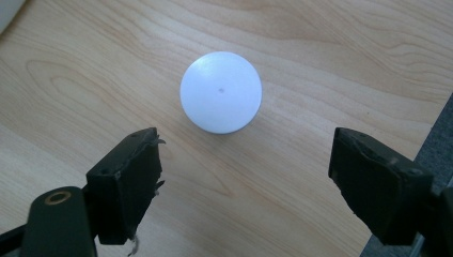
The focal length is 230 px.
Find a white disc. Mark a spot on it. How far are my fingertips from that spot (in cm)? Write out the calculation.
Where the fingertips would meet: at (244, 141), depth ≈ 11.2 cm
White disc: at (220, 82), depth ≈ 11.3 cm
Forward = object depth − fingertip depth = 11.3 − 11.2 = 0.1 cm
Right of the fingertips ≈ -1.1 cm
Down from the fingertips ≈ -2.8 cm
Total distance = √(forward² + right² + down²) = √(0.1² + (-1.1)² + (-2.8)²) = 3.0 cm
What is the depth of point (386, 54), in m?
0.168
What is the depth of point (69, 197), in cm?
6.2
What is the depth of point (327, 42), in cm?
16.8
